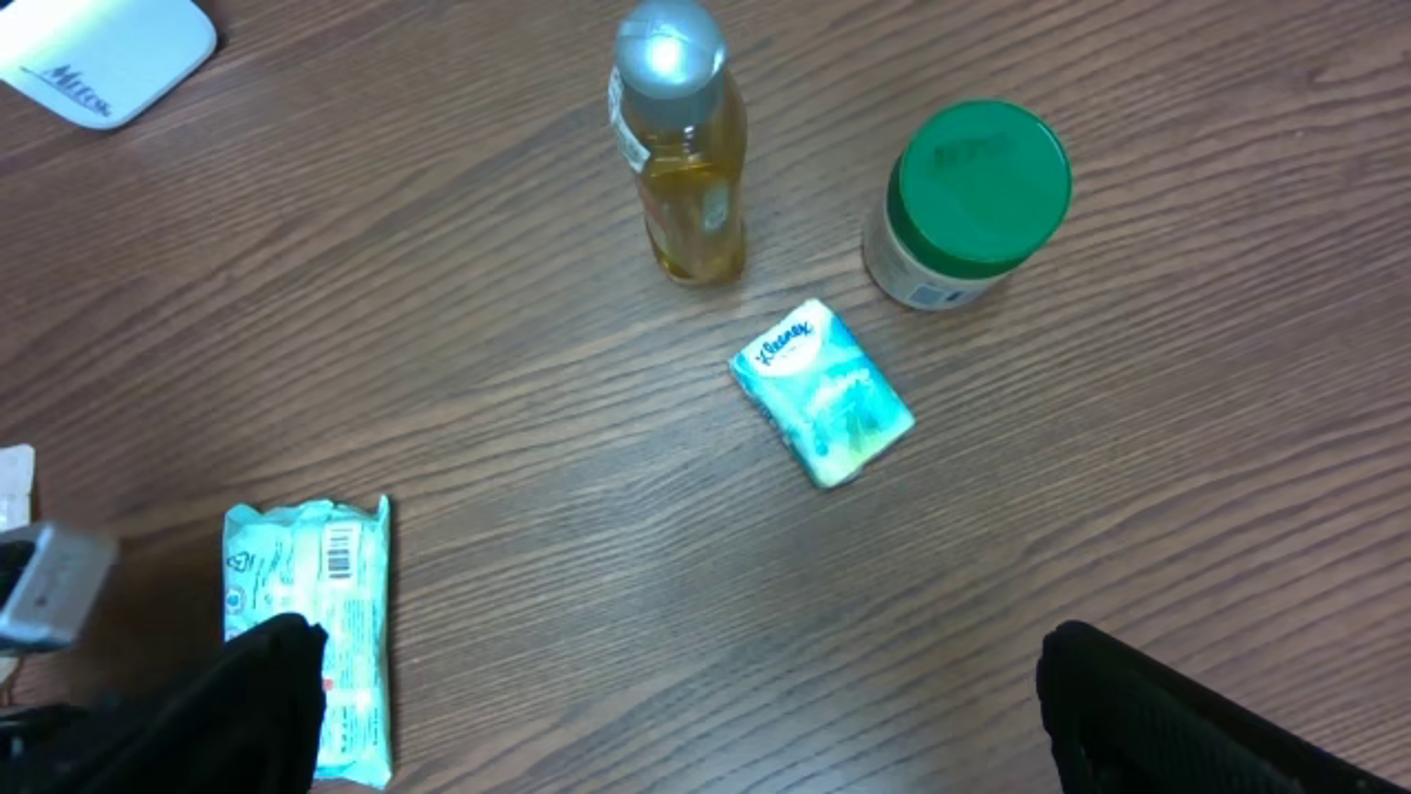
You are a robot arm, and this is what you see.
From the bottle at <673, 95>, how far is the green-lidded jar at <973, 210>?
130 mm.
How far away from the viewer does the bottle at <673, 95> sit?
203 mm.
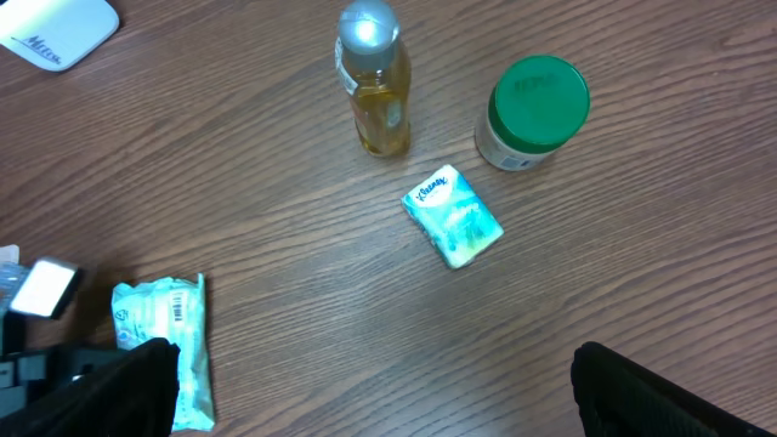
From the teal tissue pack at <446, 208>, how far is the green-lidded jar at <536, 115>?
97 mm.
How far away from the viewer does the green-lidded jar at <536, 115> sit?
269 mm.
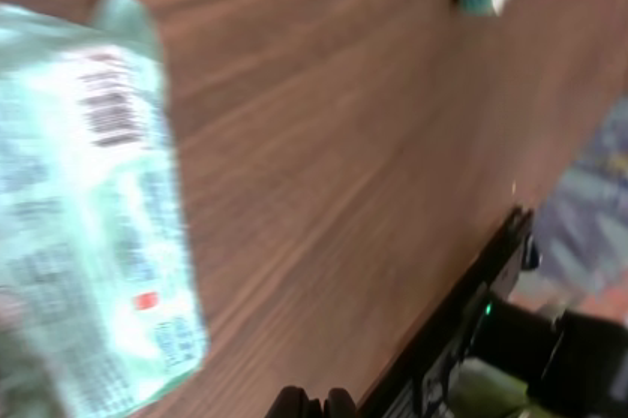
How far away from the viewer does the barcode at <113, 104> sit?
129 mm.
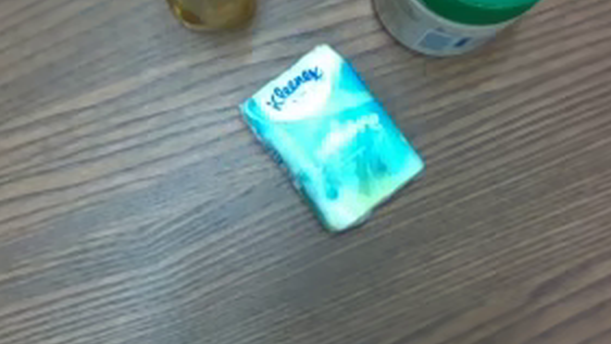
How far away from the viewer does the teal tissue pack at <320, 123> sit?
321 mm.
